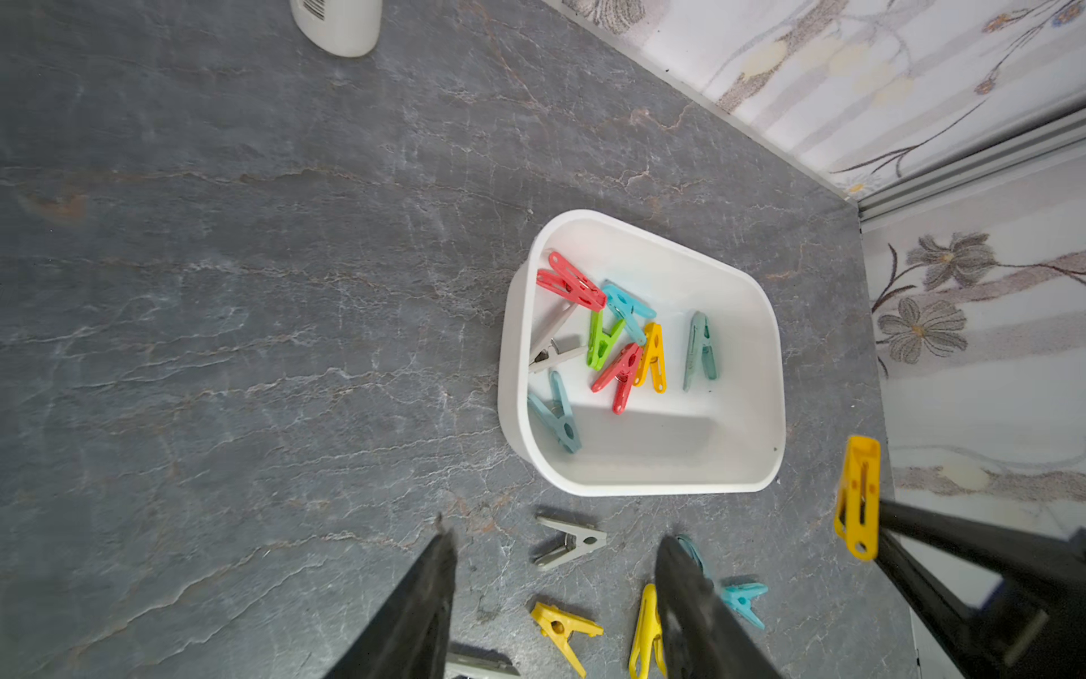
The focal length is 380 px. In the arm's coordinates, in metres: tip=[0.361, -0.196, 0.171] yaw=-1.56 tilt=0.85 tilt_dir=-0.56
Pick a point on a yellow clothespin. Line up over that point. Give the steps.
Yellow clothespin: at (560, 623)
Spot straight below the gripper: (412, 477)
Error right in the picture ≈ 0.100 m
Error up in the picture ≈ -0.093 m
Picture right, in the arm's axes = (cos(yaw), sin(yaw)) = (cos(-1.56), sin(-1.56)) = (0.011, -1.000)
Picture up, in the arm's axes = (-sin(yaw), cos(yaw)) = (1.000, 0.011)
Move = error right * picture right + error up * picture up = 0.100 * (0.011, -1.000) + (-0.093) * (1.000, 0.011) = (-0.092, -0.101) m
Goal = tip + move = (0.361, -0.196) + (-0.092, -0.101) = (0.269, -0.297) m
Distance to move = sqrt((-0.092)^2 + (-0.101)^2) = 0.137 m
Lined up to begin with (within 0.02 m)? 0.137 >= 0.02, so no
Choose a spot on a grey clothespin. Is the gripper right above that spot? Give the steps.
Grey clothespin: at (586, 538)
Spot straight below the gripper: (412, 477)
Error right in the picture ≈ 0.120 m
Error up in the picture ≈ -0.046 m
Picture right, in the arm's axes = (cos(yaw), sin(yaw)) = (cos(-1.56), sin(-1.56)) = (0.011, -1.000)
Picture up, in the arm's axes = (-sin(yaw), cos(yaw)) = (1.000, 0.011)
Move = error right * picture right + error up * picture up = 0.120 * (0.011, -1.000) + (-0.046) * (1.000, 0.011) = (-0.045, -0.121) m
Goal = tip + move = (0.361, -0.196) + (-0.045, -0.121) = (0.316, -0.317) m
Distance to move = sqrt((-0.045)^2 + (-0.121)^2) = 0.129 m
Lined up (within 0.02 m)? 0.129 >= 0.02, so no
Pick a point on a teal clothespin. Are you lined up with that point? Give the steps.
Teal clothespin: at (560, 422)
Spot straight below the gripper: (412, 477)
Error right in the picture ≈ 0.094 m
Error up in the picture ≈ 0.030 m
Picture right, in the arm's axes = (cos(yaw), sin(yaw)) = (cos(-1.56), sin(-1.56)) = (0.011, -1.000)
Picture up, in the arm's axes = (-sin(yaw), cos(yaw)) = (1.000, 0.011)
Move = error right * picture right + error up * picture up = 0.094 * (0.011, -1.000) + 0.030 * (1.000, 0.011) = (0.031, -0.094) m
Goal = tip + move = (0.361, -0.196) + (0.031, -0.094) = (0.392, -0.290) m
Distance to move = sqrt(0.031^2 + (-0.094)^2) = 0.099 m
Lined up (within 0.02 m)? 0.099 >= 0.02, so no
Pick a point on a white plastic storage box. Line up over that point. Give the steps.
White plastic storage box: at (699, 439)
Spot straight below the gripper: (412, 477)
Error right in the picture ≈ 0.246 m
Error up in the picture ≈ 0.015 m
Picture right, in the arm's axes = (cos(yaw), sin(yaw)) = (cos(-1.56), sin(-1.56)) = (0.011, -1.000)
Picture up, in the arm's axes = (-sin(yaw), cos(yaw)) = (1.000, 0.011)
Move = error right * picture right + error up * picture up = 0.246 * (0.011, -1.000) + 0.015 * (1.000, 0.011) = (0.018, -0.246) m
Goal = tip + move = (0.361, -0.196) + (0.018, -0.246) = (0.379, -0.442) m
Distance to move = sqrt(0.018^2 + (-0.246)^2) = 0.247 m
Lined up to begin with (within 0.02 m)? 0.247 >= 0.02, so no
